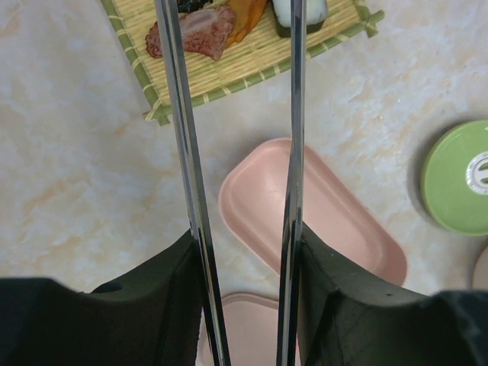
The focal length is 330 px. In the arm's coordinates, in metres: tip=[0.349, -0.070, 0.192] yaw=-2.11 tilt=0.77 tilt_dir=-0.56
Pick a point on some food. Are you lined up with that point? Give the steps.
Food: at (205, 24)
Spot straight below the gripper: (246, 185)
Offset right in the image ≈ -0.035 m
Offset up in the image ≈ 0.139 m
Image right, in the arm's axes = (cos(yaw), sin(yaw)) = (cos(-2.11), sin(-2.11)) = (-0.513, -0.858)
Image up, in the arm's axes = (-sin(yaw), cos(yaw)) = (0.858, -0.513)
Move = offset right × image right + offset up × image up = -0.035 × (-0.513, -0.858) + 0.139 × (0.858, -0.513) = (0.137, -0.041) m
Target = tip + move = (0.349, -0.070) + (0.137, -0.041) = (0.486, -0.111) m
Distance to move = √(0.137² + (-0.041)²) = 0.143 m
Lined up (within 0.02 m)? 0.143 ≥ 0.02, so no
